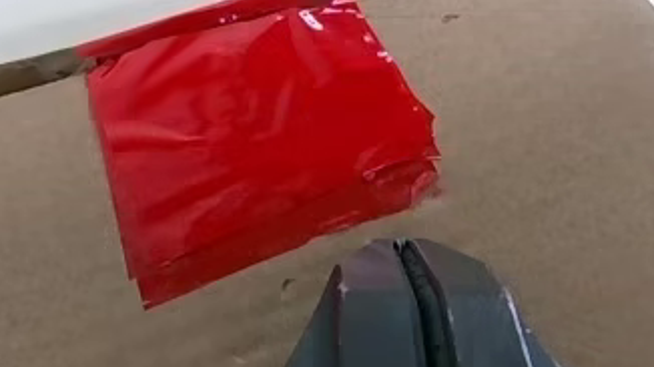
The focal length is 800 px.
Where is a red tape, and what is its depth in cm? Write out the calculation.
Location: (261, 127)
Edge pixels: (110, 177), (406, 84)
Apparent span = √((406 − 110)² + (177 − 84)²) = 310 px
True span ≈ 4.6 cm
Depth = focal length × true span ÷ apparent span = 800 × 4.6 ÷ 310 = 11.9 cm
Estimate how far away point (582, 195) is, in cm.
11.1
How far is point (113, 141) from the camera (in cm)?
11.8
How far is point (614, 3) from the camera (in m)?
0.132
